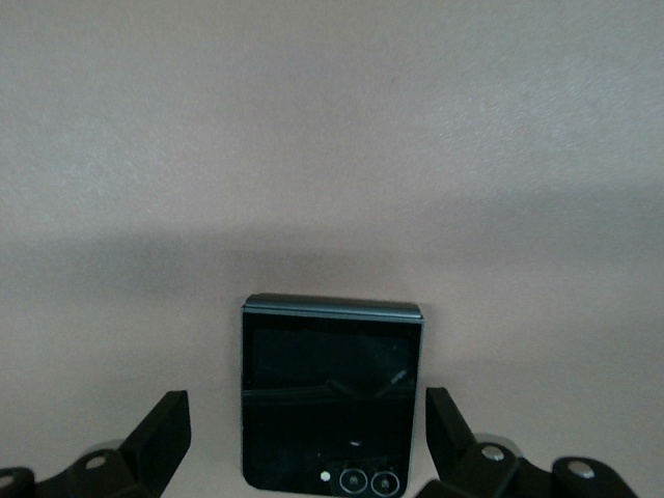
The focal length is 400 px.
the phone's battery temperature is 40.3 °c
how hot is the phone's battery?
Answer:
the phone's battery is at 40.3 °c.
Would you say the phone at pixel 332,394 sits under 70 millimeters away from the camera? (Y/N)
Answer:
N
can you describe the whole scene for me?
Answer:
a dark, folded flip phone lies on a plain, pale surface, with two round camera lenses and a small flash near its bottom edge. black gripper fingers come in from the lower left and lower right, one on each side of it. soft shadows fall across the otherwise empty surface.
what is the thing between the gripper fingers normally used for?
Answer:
making calls and taking photos
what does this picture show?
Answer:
a folded dark flip phone on a pale surface between two black gripper fingers.
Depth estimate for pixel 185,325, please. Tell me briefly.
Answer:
The distance from the camera to pixel 185,325 is 176 millimeters.
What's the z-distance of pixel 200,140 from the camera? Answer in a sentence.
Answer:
The distance from the camera to pixel 200,140 comes out to 165 millimeters.
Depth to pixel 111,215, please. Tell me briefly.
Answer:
The depth of pixel 111,215 is 171 millimeters.
